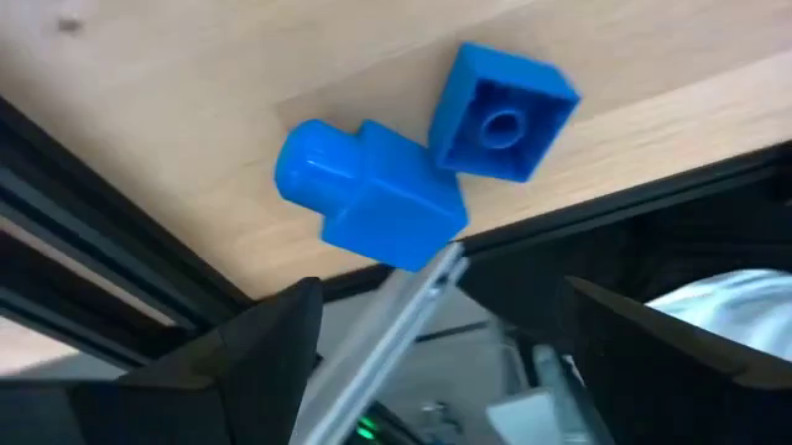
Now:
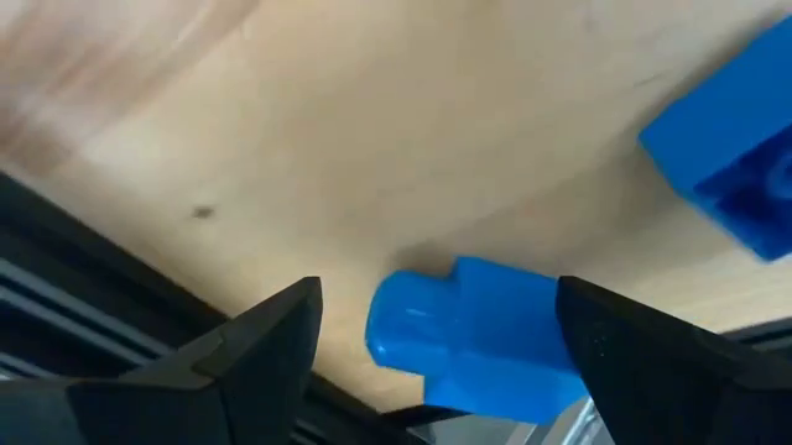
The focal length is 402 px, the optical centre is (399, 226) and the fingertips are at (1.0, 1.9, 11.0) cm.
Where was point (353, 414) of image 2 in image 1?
[227, 294]
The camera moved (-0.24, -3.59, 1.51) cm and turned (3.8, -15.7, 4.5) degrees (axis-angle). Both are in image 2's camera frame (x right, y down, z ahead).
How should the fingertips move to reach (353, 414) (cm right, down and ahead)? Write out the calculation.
Match in image 1: (227, 294)
Lens distortion: small
With the camera's turn undone = (227, 294) rotated by (-3.8, 15.7, -4.5) degrees = (351, 324)
Parallax in y = 324 − 414 = -90 px
Pixels from centre = 324 − 226 = 98 px
Depth = (focal length × move down − pixels from centre × move ahead) / parallax = (402 × (-3.59) − 98 × 1.51) / (-90) = (-1443.18 − 147.98) / (-90) = -1591.16 / (-90) = 17.7 cm
Right of the camera = (x − centre x) × depth / focal length = (353 − 399) × 17.7 / 402 = -2.0 cm
Down from the camera = (y − centre y) × depth / focal length = (414 − 226) × 17.7 / 402 = 8.3 cm
Offset = (right, down, depth) − fingertips = (-2.0, 8.3, 17.7) − (1.0, 1.9, 11.0) = (-3.0, 6.4, 6.7) cm
Is that point where the fingertips would close? no
